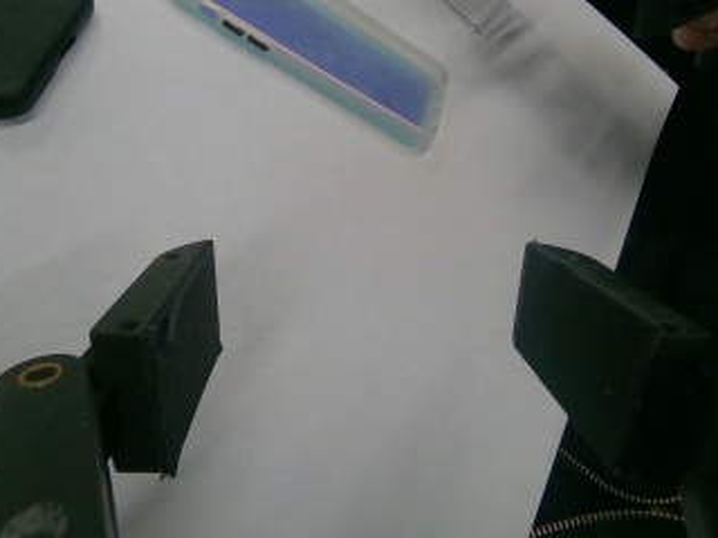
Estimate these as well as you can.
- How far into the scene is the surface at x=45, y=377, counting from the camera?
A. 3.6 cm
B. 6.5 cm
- B
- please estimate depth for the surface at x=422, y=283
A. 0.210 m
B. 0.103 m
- A
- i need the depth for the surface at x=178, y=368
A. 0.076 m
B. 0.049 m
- A
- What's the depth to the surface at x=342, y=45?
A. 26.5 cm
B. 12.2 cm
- A
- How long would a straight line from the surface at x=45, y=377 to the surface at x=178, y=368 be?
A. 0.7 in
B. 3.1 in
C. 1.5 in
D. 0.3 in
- A
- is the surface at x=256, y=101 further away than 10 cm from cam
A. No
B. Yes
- B
